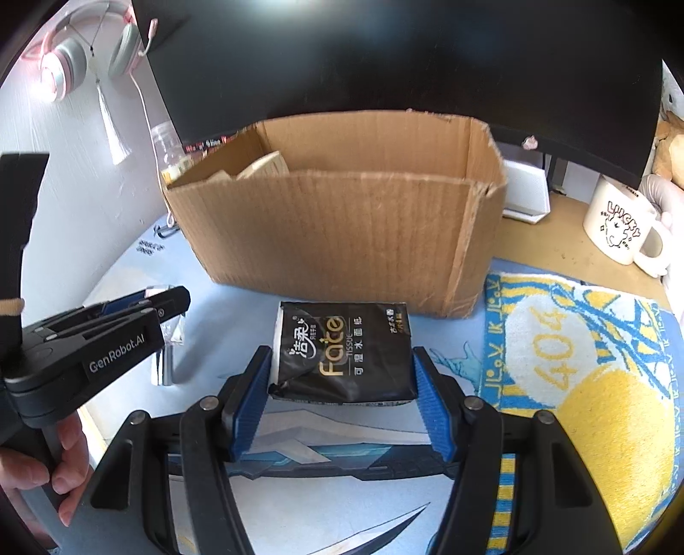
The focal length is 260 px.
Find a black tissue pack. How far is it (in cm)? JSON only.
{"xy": [337, 337], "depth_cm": 11.4}
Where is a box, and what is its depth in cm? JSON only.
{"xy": [334, 230], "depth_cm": 13.4}
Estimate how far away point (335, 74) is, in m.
0.191
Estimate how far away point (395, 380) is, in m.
0.102
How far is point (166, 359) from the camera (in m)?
0.159
